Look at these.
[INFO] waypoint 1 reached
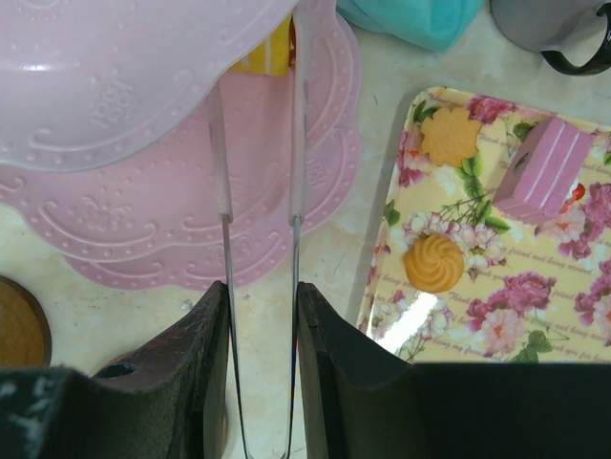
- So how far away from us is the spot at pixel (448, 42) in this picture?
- About 11.5 in.
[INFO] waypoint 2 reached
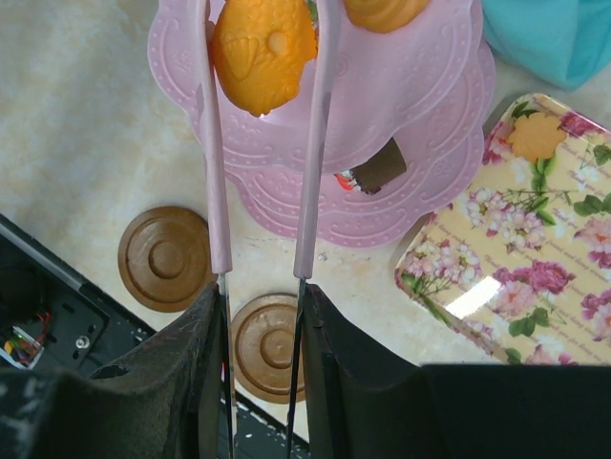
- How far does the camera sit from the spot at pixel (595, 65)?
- About 14.0 in.
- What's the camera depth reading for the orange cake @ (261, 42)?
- About 4.9 in.
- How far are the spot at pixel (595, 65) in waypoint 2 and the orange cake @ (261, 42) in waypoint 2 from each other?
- About 13.9 in.
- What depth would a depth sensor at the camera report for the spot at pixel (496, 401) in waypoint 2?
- About 1.3 in.
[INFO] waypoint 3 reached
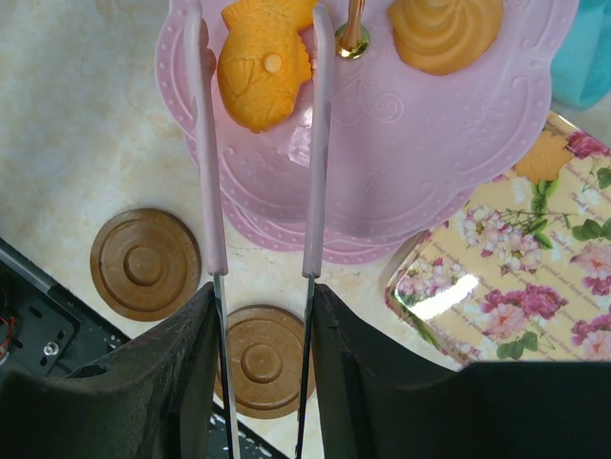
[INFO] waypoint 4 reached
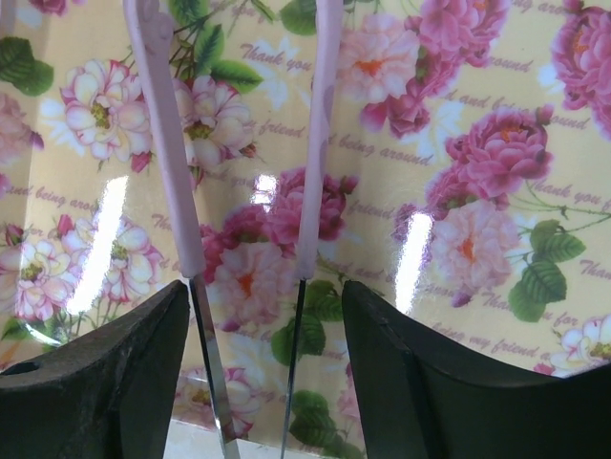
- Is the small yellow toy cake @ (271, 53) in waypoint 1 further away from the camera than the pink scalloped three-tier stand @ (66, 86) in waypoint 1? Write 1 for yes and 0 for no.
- 1
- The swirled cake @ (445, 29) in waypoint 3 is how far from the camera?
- About 6.1 in.
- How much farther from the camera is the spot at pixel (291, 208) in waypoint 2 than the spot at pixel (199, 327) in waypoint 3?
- 11.7 in.
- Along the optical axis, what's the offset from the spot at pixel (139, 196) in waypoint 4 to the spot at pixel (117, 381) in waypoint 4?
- About -3.0 in.
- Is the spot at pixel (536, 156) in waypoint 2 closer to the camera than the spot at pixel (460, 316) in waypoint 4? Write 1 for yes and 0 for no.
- 0
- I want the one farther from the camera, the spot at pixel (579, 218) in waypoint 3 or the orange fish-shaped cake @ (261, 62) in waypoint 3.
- The spot at pixel (579, 218) in waypoint 3.
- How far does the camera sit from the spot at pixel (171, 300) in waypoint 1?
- About 11.7 in.
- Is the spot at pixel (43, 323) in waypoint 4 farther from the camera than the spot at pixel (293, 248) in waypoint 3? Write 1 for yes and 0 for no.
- 0
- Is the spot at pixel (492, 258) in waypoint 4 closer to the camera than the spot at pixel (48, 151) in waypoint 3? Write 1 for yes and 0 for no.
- 1
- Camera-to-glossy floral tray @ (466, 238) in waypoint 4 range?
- About 6.0 in.
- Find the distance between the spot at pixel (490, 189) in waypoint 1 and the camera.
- About 12.1 in.
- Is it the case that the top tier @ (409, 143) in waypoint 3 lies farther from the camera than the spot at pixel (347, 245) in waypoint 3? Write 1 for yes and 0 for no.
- 0
